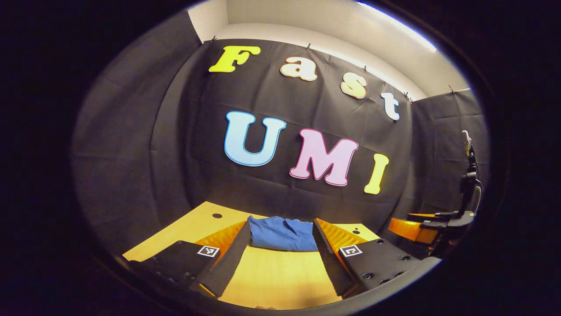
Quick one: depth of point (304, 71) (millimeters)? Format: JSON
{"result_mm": 701}

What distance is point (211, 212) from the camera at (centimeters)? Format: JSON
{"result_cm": 68.5}

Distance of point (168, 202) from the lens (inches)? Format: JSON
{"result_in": 27.6}

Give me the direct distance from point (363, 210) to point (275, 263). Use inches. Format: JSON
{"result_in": 27.4}

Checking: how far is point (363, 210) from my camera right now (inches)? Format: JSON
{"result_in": 30.2}

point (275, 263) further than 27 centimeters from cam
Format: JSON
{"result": true}

